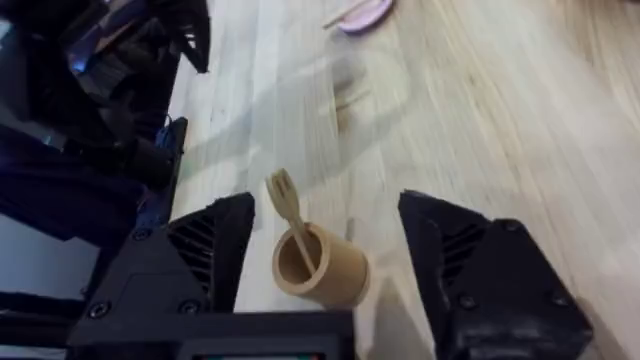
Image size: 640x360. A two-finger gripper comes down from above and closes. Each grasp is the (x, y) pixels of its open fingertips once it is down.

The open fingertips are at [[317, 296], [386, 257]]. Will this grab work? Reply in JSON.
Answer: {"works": false, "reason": "finger_hits_object"}

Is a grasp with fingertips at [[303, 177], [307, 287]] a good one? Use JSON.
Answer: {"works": true}

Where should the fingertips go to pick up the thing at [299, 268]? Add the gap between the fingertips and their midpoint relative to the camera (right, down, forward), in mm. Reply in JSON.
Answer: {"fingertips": [[262, 221], [328, 188]], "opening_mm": 65, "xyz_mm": [-24, 24, 285]}

